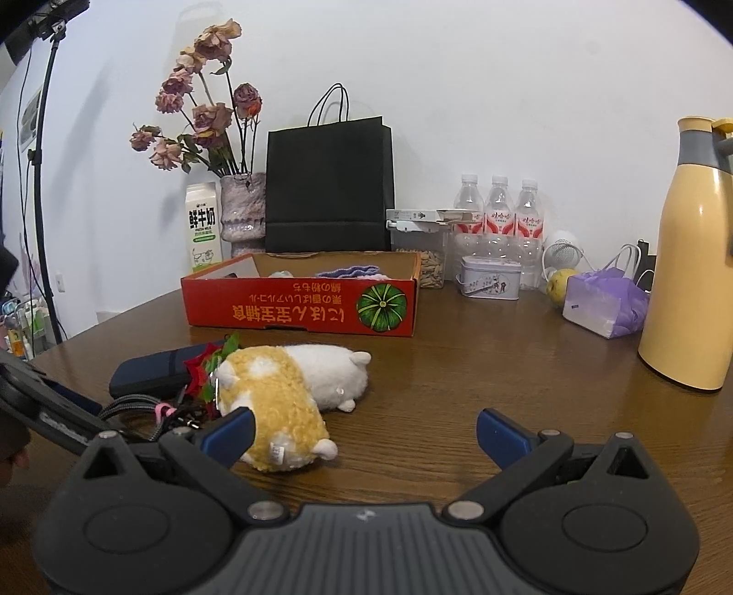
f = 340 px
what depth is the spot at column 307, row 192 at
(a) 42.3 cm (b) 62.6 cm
b

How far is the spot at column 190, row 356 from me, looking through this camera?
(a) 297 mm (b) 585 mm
a

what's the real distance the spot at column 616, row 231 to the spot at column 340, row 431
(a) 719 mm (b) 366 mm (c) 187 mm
a

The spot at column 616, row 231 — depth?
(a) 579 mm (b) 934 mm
a

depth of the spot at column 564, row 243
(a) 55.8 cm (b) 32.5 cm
a

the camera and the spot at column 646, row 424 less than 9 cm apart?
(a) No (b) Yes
a

